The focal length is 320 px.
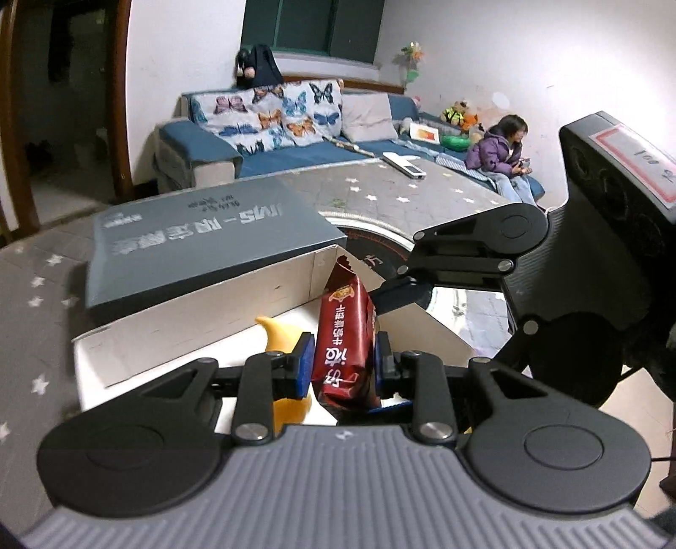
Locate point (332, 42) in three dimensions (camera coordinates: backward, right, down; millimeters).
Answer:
(-2787, -143, -2383)

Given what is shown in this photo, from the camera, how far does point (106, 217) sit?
305 mm

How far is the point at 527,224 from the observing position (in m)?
0.157

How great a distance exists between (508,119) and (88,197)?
10.522 ft

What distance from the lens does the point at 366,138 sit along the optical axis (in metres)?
2.367

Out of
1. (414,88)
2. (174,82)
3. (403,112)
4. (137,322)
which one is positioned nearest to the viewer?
(137,322)

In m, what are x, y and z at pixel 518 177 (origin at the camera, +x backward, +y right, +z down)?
(-2.069, 1.303, -0.657)

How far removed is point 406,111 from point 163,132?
89.50 inches

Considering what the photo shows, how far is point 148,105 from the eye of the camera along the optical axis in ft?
4.825

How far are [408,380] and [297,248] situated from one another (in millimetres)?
226

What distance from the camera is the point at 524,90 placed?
2222 mm

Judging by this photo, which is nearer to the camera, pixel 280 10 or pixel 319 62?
pixel 280 10

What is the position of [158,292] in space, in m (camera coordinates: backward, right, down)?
(-0.235, -0.159, 0.024)

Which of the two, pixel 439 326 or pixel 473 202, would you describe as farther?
pixel 473 202

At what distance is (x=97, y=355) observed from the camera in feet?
0.617

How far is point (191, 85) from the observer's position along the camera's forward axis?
1.593 metres

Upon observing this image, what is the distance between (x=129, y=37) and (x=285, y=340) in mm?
1996

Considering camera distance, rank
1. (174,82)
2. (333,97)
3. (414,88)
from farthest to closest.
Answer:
(414,88) > (333,97) > (174,82)

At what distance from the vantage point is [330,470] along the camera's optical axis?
1.86 inches

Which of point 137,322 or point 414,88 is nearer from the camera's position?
point 137,322

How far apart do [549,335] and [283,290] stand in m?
0.250

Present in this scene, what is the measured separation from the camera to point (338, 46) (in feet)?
9.396

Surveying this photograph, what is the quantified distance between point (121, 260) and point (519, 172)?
8.157ft
